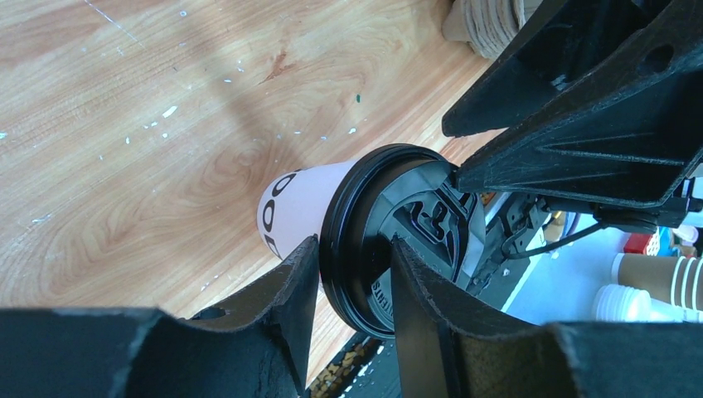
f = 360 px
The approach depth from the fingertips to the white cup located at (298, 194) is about 0.042m.
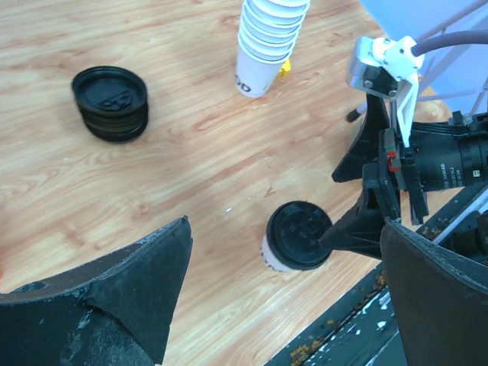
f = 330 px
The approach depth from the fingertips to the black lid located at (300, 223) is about 0.144m.
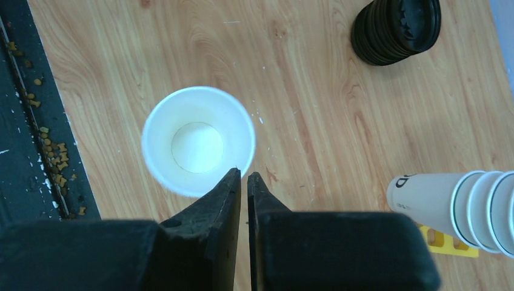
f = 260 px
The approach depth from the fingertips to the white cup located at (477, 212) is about 0.035m.
